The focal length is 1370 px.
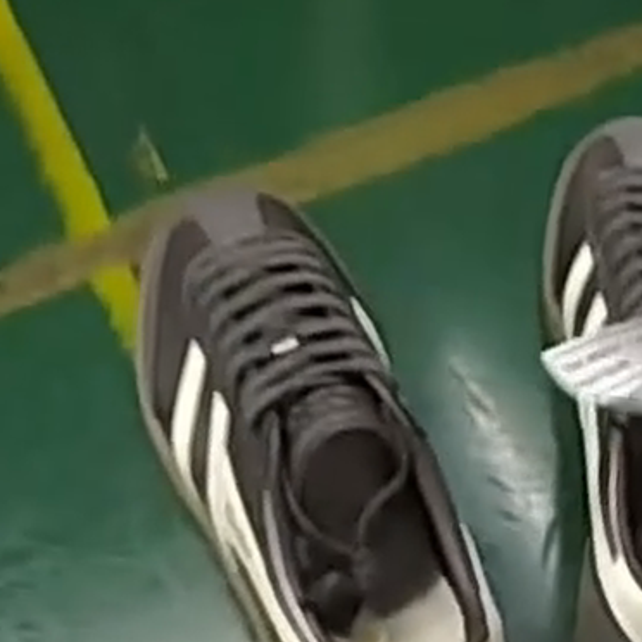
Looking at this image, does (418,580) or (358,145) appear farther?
(358,145)

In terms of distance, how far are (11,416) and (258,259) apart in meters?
0.131

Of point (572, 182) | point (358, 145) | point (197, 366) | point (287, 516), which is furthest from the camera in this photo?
point (358, 145)

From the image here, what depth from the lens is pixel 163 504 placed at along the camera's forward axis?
57.4 cm

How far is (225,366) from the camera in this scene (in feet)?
1.694

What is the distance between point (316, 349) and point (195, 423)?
0.214ft

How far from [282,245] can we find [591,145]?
154 millimetres

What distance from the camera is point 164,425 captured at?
558mm

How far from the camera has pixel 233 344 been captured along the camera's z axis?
20.57 inches

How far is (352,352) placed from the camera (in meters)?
0.502

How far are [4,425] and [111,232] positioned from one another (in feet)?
0.369

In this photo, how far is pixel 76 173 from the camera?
66.9cm

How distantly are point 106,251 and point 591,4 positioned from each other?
683mm

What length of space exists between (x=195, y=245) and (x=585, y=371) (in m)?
0.197

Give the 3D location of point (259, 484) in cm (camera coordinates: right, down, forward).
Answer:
(-2.2, 5.8, 48.2)

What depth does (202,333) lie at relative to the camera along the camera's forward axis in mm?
547

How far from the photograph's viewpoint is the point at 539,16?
119.9cm

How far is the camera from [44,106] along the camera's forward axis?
0.695 m

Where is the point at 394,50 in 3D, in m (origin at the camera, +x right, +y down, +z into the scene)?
(0.064, -0.233, 1.215)

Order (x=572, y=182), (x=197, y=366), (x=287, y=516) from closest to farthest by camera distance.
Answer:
(x=287, y=516) < (x=197, y=366) < (x=572, y=182)

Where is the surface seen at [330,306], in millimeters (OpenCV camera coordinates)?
(4, -5, 528)

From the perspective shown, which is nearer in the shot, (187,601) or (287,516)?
(287,516)
